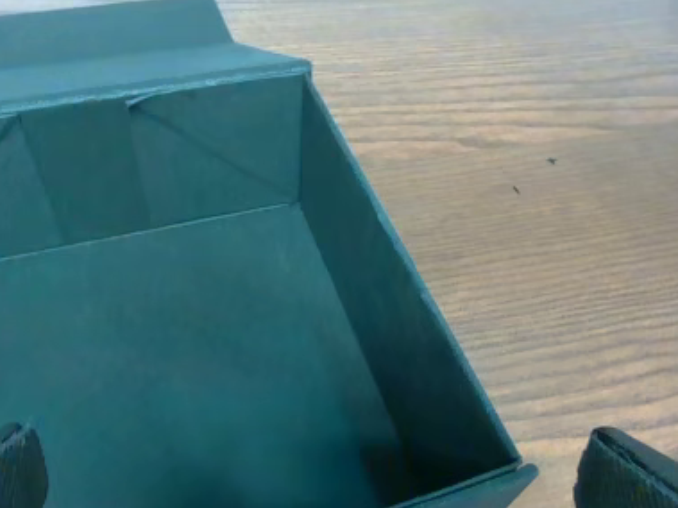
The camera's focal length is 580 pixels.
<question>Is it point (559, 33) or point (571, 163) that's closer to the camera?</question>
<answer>Point (571, 163).</answer>
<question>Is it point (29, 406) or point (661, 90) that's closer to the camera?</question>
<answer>Point (29, 406).</answer>
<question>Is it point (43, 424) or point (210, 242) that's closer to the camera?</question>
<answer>Point (43, 424).</answer>
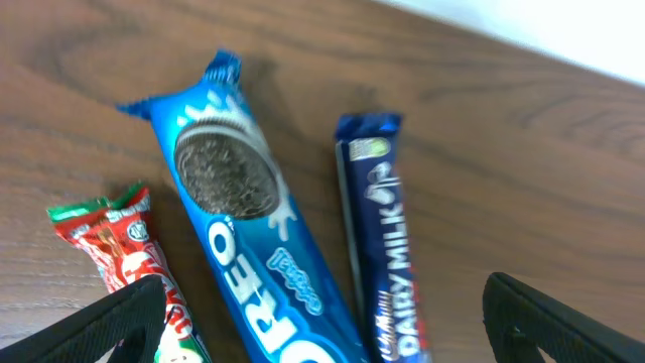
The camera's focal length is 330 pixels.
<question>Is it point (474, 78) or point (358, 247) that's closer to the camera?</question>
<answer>Point (358, 247).</answer>
